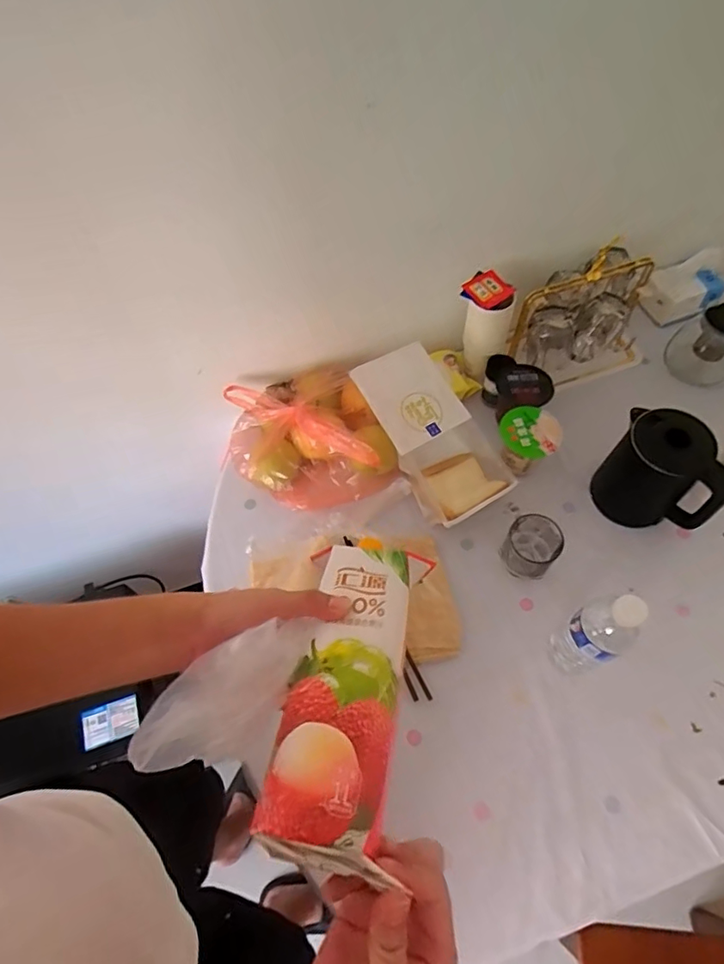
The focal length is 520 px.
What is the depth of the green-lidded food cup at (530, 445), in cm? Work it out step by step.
Endpoints: (504, 458), (559, 422)
Real size ~ 10.6 cm
Size in the image = sqrt((559 - 504)**2 + (458 - 422)**2) = 66 px
Distance from the camera = focal length * real size / size in the image = 520 * 10.6 / 66 = 83.5 cm
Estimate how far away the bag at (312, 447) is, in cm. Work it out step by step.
Endpoints: (227, 454), (397, 454)
Real size ~ 27.7 cm
Size in the image = 397 - 227 = 170 px
Distance from the camera = focal length * real size / size in the image = 520 * 27.7 / 170 = 84.7 cm
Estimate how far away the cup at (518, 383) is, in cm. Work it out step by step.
Endpoints: (482, 390), (554, 390)
Real size ~ 12.3 cm
Size in the image = 554 - 482 = 72 px
Distance from the camera = focal length * real size / size in the image = 520 * 12.3 / 72 = 88.8 cm
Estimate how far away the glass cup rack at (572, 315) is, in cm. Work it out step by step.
Endpoints: (606, 244), (605, 375)
Real size ~ 22.9 cm
Size in the image = sqrt((606 - 605)**2 + (375 - 244)**2) = 131 px
Distance from the camera = focal length * real size / size in the image = 520 * 22.9 / 131 = 90.9 cm
